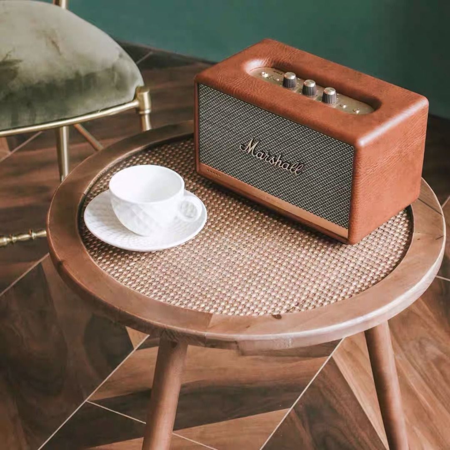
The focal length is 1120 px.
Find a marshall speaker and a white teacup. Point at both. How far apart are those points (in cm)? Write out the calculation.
Marshall speaker: at (310, 138), depth ≈ 127.2 cm
White teacup: at (151, 198), depth ≈ 133.8 cm
Difference in the image plane ≈ 19.7 cm
Depth difference = 133.8 - 127.2 = 6.6 cm
Distance = sqrt(difference in the image plane^2 + depth difference^2) = sqrt(19.7^2 + 6.6^2) = 20.8 cm
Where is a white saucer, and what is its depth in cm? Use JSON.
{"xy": [131, 240], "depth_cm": 128.8}
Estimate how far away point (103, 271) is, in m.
1.268
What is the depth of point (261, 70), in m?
1.380
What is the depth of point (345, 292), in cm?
124.3
